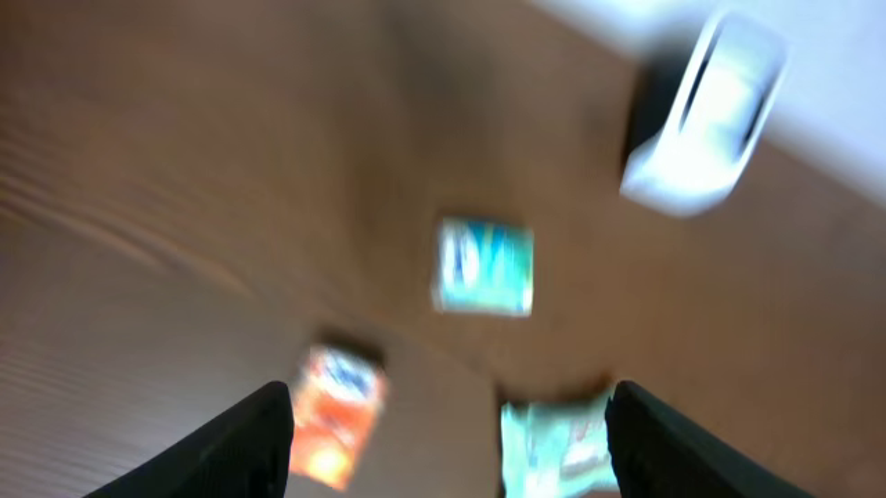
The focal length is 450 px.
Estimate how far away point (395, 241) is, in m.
0.345
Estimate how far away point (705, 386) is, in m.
0.416
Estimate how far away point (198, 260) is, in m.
0.301
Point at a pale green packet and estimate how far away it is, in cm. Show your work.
Position in the image: (485, 264)
Endpoints: (439, 264), (532, 270)
Size in pixels = sqrt((532 - 439)**2 + (270 - 264)**2) = 93 px
Actual size ~ 7.2 cm
Depth = focal length * actual size / size in pixels = 450 * 7.2 / 93 = 34.8 cm
